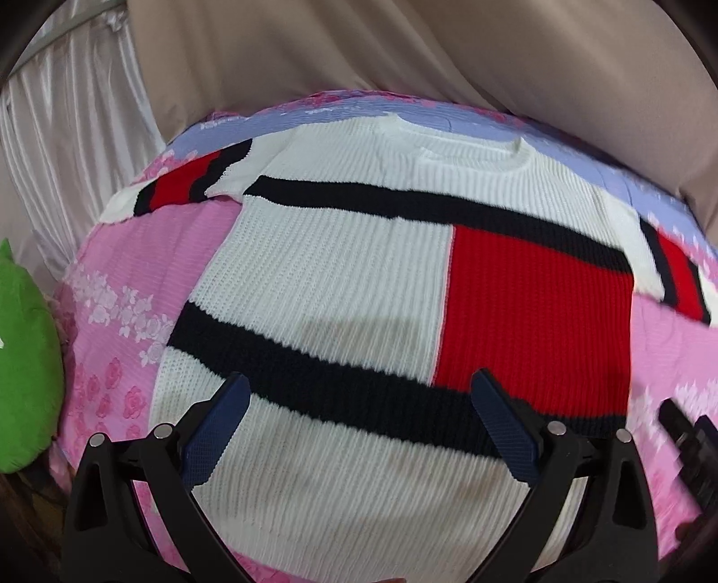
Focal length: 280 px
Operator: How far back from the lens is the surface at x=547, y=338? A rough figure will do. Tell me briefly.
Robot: 0.20 m or so.
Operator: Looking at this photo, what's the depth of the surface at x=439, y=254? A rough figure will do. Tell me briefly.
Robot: 0.25 m from the camera.
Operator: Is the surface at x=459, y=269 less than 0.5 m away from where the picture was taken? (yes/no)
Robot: Yes.
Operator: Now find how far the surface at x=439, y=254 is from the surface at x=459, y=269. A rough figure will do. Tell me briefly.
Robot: Close to 0.02 m.
